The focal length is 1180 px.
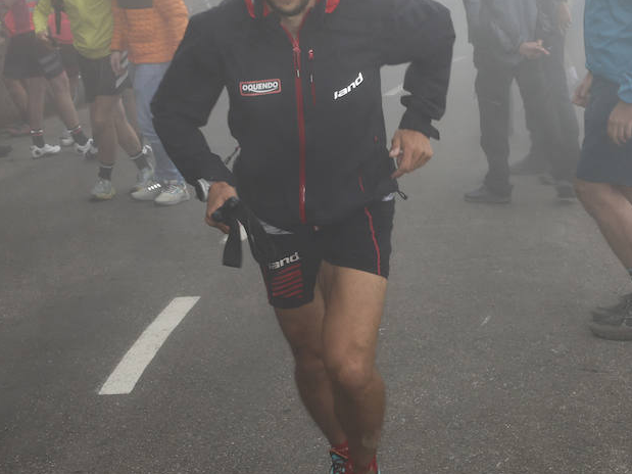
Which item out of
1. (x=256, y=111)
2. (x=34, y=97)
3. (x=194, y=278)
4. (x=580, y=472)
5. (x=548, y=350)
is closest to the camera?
(x=256, y=111)

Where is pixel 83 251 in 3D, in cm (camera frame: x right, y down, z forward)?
(-157, 10, 800)

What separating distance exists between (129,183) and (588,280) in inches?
191

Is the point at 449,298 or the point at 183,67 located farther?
the point at 449,298

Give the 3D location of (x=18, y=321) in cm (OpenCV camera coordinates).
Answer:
(-164, 46, 658)

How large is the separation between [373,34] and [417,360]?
2284mm

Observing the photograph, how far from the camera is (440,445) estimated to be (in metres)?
4.60

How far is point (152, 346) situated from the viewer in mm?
5977

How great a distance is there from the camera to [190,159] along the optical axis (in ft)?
12.6

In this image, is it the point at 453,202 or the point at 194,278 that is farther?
the point at 453,202

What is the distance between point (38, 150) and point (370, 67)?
850 centimetres

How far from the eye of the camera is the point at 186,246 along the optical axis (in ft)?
26.4

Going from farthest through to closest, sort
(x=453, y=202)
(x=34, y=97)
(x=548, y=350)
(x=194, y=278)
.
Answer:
(x=34, y=97) > (x=453, y=202) > (x=194, y=278) > (x=548, y=350)

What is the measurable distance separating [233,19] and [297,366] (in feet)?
3.83

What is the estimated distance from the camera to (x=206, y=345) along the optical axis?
597 centimetres

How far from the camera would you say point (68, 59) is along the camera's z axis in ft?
35.9

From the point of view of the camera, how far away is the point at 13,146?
1235cm

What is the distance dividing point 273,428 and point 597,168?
2.12 m

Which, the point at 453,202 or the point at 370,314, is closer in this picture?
the point at 370,314

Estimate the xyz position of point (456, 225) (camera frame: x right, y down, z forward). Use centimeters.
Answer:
(100, -9, 834)

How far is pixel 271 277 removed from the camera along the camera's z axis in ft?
12.3

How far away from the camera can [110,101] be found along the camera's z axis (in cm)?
938

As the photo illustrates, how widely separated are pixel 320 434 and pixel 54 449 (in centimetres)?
106
